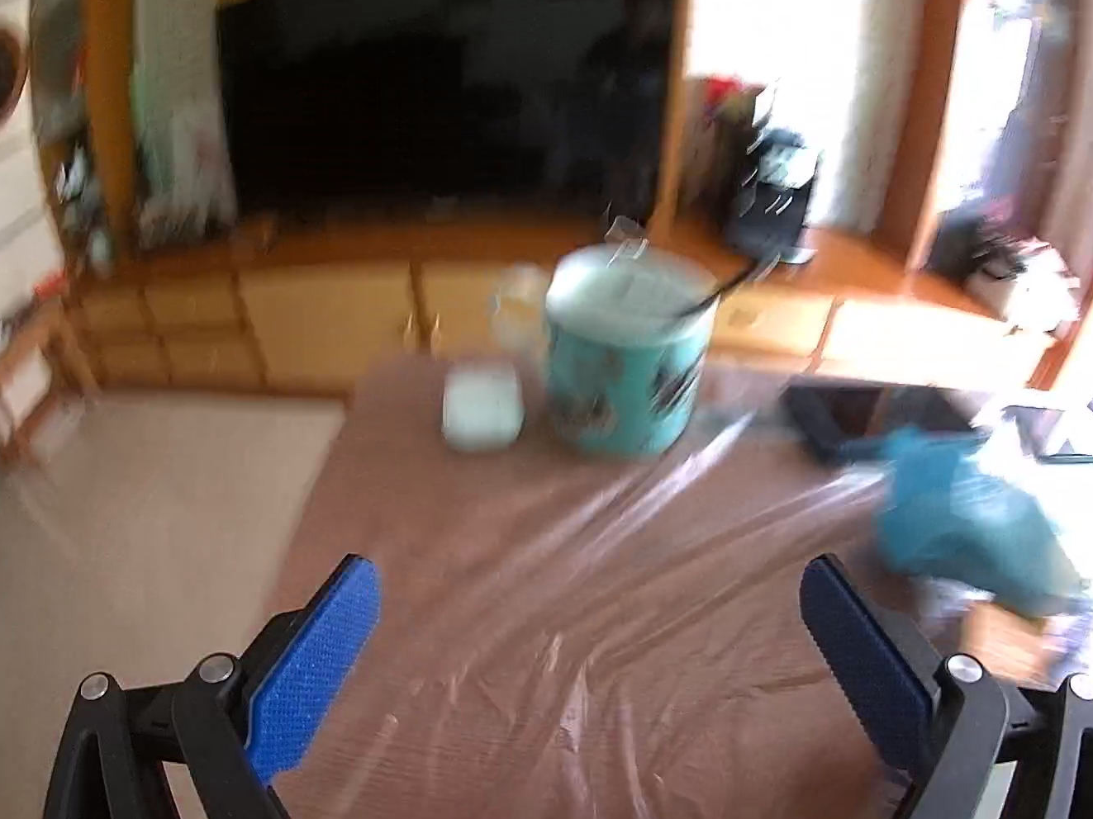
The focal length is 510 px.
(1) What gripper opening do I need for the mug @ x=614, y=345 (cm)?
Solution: 11.5 centimeters
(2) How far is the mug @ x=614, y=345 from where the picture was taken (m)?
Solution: 0.224 meters
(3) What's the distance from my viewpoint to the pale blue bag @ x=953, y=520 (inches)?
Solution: 6.9 inches
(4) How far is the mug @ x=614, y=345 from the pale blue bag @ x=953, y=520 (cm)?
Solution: 17.2 centimeters
